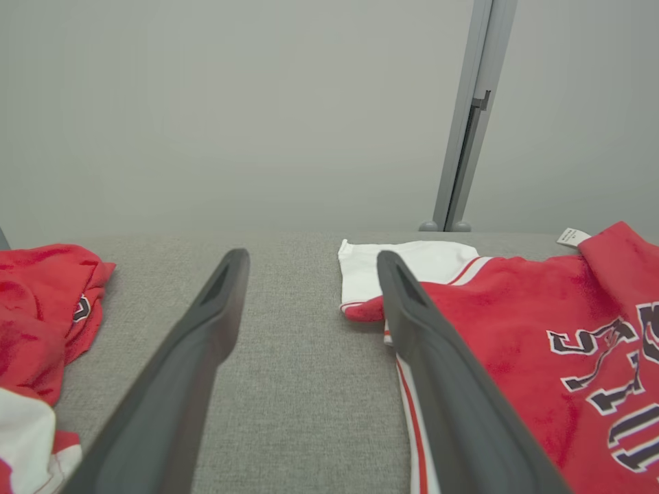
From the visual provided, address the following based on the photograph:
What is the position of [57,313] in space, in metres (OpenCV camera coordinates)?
(-0.200, 0.049, 0.239)

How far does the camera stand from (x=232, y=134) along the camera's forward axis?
0.61m

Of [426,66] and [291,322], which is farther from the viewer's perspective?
[426,66]

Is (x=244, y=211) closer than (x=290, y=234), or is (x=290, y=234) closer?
(x=290, y=234)

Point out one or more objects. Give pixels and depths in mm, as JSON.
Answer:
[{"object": "jersey", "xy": [536, 315], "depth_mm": 260}]

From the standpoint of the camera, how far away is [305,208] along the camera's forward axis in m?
0.69

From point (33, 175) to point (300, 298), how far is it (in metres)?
0.69

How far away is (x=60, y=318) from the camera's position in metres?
0.24

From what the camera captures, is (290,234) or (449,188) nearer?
(290,234)

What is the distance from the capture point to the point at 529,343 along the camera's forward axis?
0.771 ft

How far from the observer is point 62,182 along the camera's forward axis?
64.7 cm

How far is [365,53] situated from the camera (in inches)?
21.85

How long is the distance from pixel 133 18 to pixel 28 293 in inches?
19.60

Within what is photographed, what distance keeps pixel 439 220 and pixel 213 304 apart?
69.5cm

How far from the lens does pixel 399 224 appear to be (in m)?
0.72

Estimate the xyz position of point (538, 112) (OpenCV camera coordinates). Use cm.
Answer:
(38.3, -24.7, 60.6)

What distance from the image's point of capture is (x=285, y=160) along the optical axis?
0.64m

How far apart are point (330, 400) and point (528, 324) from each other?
0.16m
